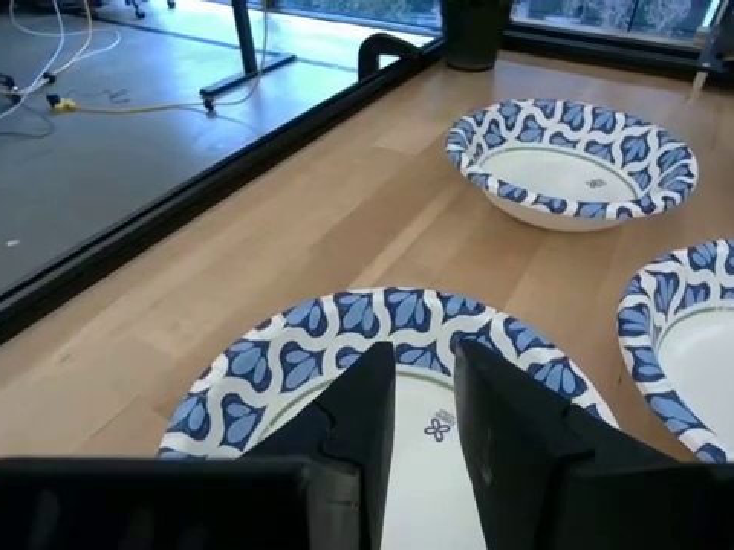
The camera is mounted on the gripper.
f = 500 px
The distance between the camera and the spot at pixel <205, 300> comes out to 12.0 inches.
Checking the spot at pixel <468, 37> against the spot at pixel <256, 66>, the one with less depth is the spot at pixel <468, 37>.
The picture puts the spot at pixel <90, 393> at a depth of 10.0 inches.
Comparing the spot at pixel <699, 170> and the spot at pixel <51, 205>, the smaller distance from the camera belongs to the spot at pixel <699, 170>.
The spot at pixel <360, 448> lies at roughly 2.4 inches from the camera.
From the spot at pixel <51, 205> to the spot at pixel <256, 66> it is 52.8 inches.
